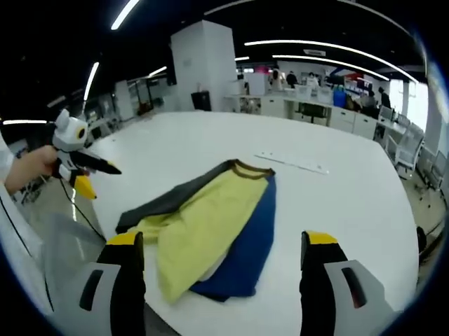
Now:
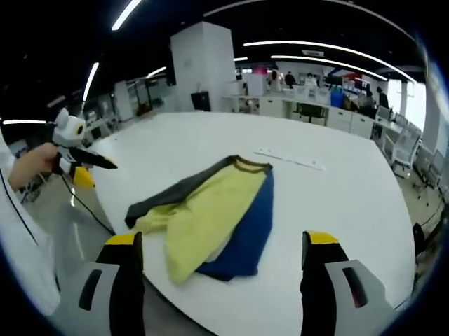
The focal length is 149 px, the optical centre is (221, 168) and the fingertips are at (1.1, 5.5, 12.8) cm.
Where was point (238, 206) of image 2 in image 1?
[236, 216]
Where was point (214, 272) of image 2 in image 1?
[209, 292]
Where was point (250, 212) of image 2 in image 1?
[249, 224]
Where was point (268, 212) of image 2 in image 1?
[269, 224]
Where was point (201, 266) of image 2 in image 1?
[195, 284]
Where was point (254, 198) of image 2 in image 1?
[254, 208]
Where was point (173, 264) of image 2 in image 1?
[166, 280]
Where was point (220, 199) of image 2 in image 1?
[217, 208]
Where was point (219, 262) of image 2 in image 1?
[215, 281]
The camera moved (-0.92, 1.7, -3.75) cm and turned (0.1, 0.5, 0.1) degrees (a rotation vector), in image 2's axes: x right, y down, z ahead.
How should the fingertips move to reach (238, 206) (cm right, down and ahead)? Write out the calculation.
Same point in image 1: (236, 216)
Lens distortion: too large to triangulate
Depth by eye ≈ 35.6 cm
Right of the camera ≈ 4.0 cm
Down from the camera ≈ 9.3 cm
Offset = (right, down, depth) - fingertips = (4.0, 9.3, 35.6) - (1.1, 5.5, 12.8) = (2.9, 3.8, 22.8) cm
Would the fingertips close on that exact spot? no
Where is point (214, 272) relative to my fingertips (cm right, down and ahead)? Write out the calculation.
Same point in image 1: (209, 292)
Lens distortion: too large to triangulate
Depth by eye ≈ 21.9 cm
Right of the camera ≈ -1.3 cm
Down from the camera ≈ 18.7 cm
Offset = (right, down, depth) - fingertips = (-1.3, 18.7, 21.9) - (1.1, 5.5, 12.8) = (-2.4, 13.2, 9.1) cm
Would the fingertips close on that exact spot? no
